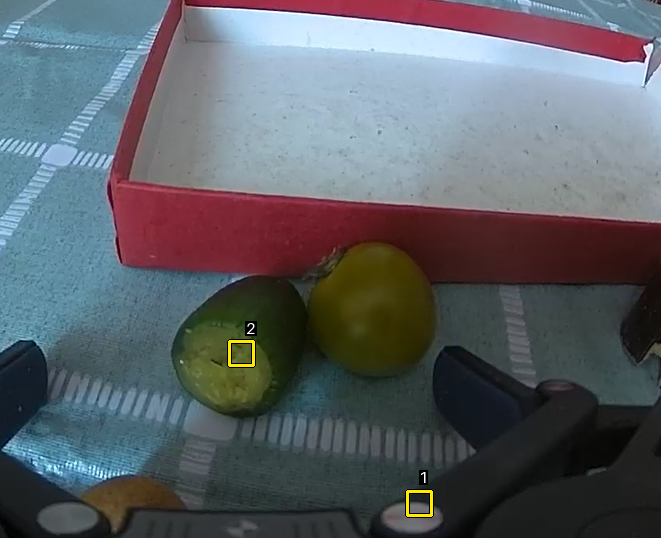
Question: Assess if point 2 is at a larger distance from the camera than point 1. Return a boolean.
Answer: true

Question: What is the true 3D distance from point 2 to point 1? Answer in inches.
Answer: ~2.9 inches

